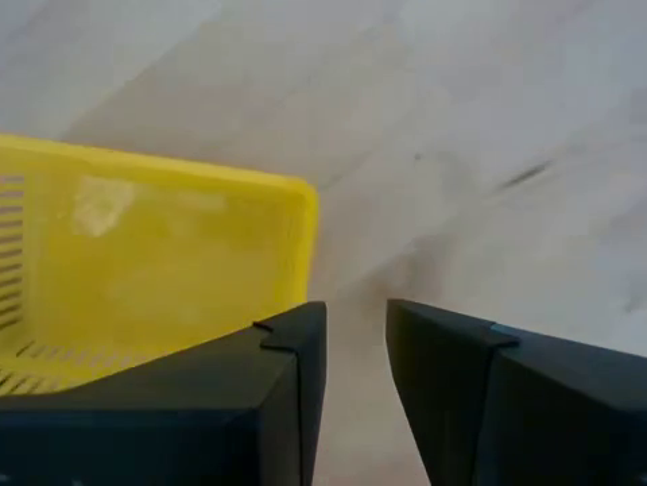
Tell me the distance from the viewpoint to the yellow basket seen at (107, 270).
It's roughly 219 millimetres from the lens.
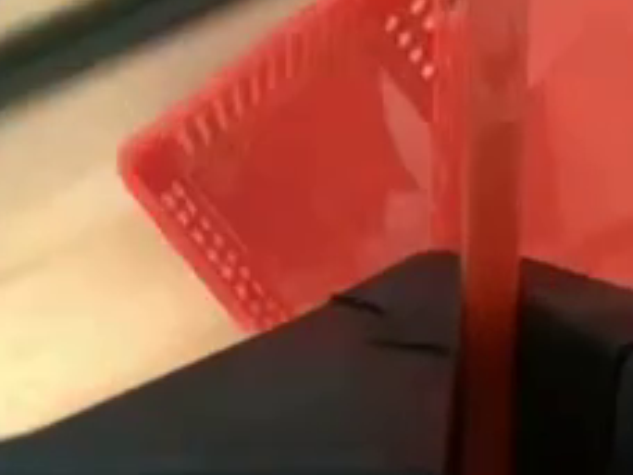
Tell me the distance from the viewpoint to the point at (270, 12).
It's roughly 317 millimetres from the lens.
